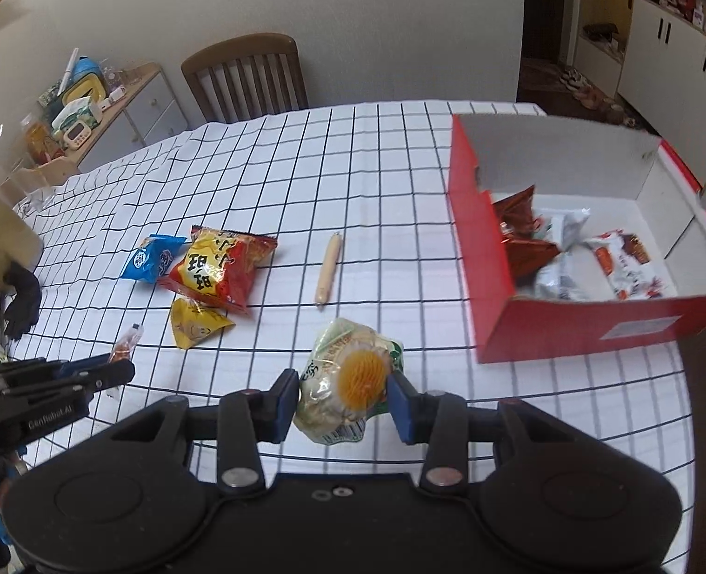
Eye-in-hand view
Please compare point (283,153) and point (190,539) and say which is nearer to the camera.
Answer:
Point (190,539).
need distance point (263,39) to point (456,11)
(in cm) Roughly is fine.
Answer:
62 cm.
How much further from the lens than point (96,172) is point (263,39) in cm? Roughly is fine.
Answer:
27 cm.
Is point (456,11) further back in the scene than point (404,452)?
Answer:
Yes.
At what distance from the camera does point (501,215) appear in cm? Roughly is fine.
Answer:
28 cm.
Find the real distance, not the image one, between point (190,539) and point (96,172). (in cm) Roughly is fine.
Answer:
81 cm.
